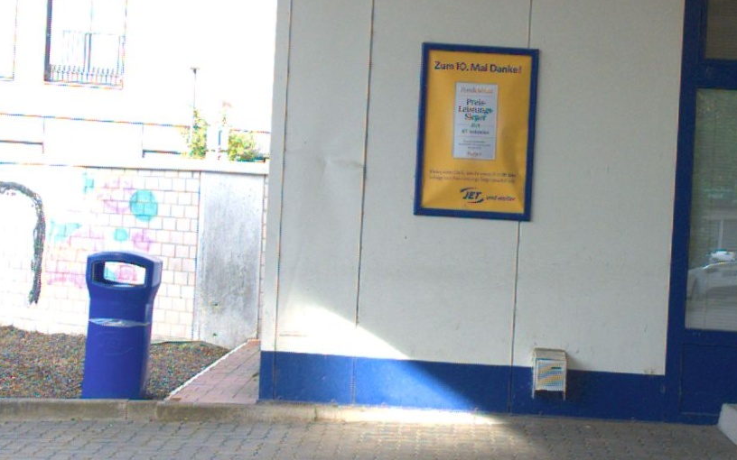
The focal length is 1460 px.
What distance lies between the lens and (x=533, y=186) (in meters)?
9.21

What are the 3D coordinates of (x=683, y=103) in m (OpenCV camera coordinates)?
(2.00, -0.77, 9.22)

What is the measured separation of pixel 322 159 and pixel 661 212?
7.12 feet

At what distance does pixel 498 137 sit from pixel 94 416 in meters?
3.06

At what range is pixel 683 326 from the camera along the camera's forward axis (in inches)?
363

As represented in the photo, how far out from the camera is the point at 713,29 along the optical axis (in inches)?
363

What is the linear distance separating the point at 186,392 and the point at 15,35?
3118 centimetres

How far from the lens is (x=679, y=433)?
29.5ft

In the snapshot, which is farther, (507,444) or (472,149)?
(472,149)

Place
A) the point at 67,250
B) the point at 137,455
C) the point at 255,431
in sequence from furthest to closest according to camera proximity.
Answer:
the point at 67,250, the point at 255,431, the point at 137,455

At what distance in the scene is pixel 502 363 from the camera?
30.3 ft

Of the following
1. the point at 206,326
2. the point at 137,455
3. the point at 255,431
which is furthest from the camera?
the point at 206,326

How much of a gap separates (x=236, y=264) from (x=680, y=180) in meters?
5.97

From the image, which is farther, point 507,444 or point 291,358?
point 291,358

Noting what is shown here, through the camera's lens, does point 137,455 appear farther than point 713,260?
No

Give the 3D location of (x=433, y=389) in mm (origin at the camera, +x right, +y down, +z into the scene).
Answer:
(413, 965, 9270)

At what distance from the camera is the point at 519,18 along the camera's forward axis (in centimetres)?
919

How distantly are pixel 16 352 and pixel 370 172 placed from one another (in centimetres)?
489

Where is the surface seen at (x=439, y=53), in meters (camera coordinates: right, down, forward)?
(0.45, -1.06, 9.22)

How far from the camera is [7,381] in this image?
10.3m

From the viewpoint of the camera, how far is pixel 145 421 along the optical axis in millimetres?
9124

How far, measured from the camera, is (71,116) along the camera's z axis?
39.5m

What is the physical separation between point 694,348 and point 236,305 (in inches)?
236
